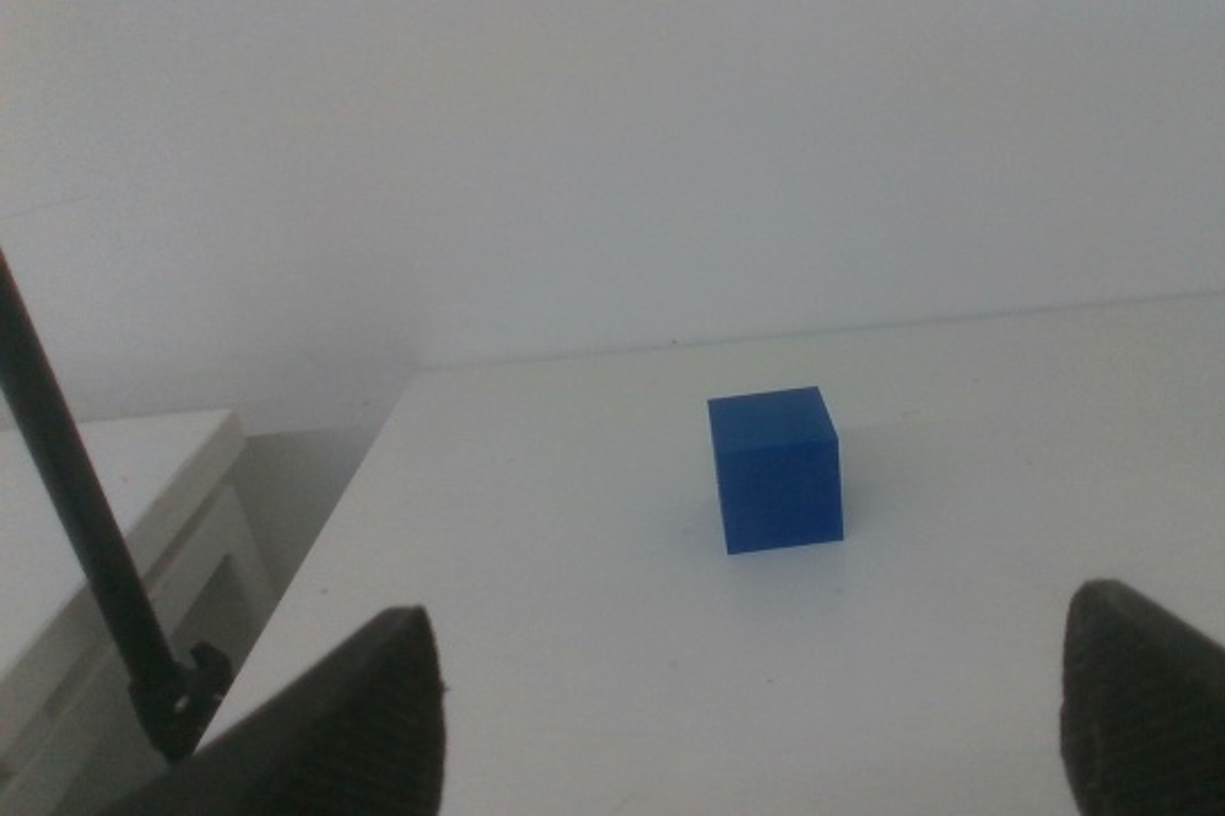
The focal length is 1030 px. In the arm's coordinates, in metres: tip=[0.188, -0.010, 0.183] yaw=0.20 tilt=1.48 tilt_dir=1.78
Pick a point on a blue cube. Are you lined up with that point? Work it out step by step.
Blue cube: at (776, 469)
Where the gripper would land if lowered straight down: below the picture
Error right in the picture: about 0.006 m
Error up in the picture: about 0.271 m
Picture right, in the arm's axes = (cos(yaw), sin(yaw)) = (cos(0.20), sin(0.20)) = (0.980, 0.199)
Picture up, in the arm's axes = (-sin(yaw), cos(yaw)) = (-0.199, 0.980)
Move = error right * picture right + error up * picture up = 0.006 * (0.980, 0.199) + 0.271 * (-0.199, 0.980) = (-0.048, 0.267) m
Target = tip + move = (0.188, -0.010) + (-0.048, 0.267) = (0.140, 0.257) m
Distance to move = sqrt((-0.048)^2 + 0.267^2) = 0.271 m
Lined up (within 0.02 m)? 0.271 >= 0.02, so no
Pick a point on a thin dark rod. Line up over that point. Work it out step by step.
Thin dark rod: at (82, 510)
Where the gripper would land if lowered straight down: below the picture
Error right in the picture: about -0.268 m
Error up in the picture: about 0.254 m
Picture right, in the arm's axes = (cos(yaw), sin(yaw)) = (cos(0.20), sin(0.20)) = (0.980, 0.199)
Picture up, in the arm's axes = (-sin(yaw), cos(yaw)) = (-0.199, 0.980)
Move = error right * picture right + error up * picture up = -0.268 * (0.980, 0.199) + 0.254 * (-0.199, 0.980) = (-0.313, 0.196) m
Target = tip + move = (0.188, -0.010) + (-0.313, 0.196) = (-0.125, 0.186) m
Distance to move = sqrt((-0.313)^2 + 0.196^2) = 0.369 m
Lined up before moving (within 0.02 m)? 0.369 >= 0.02, so no
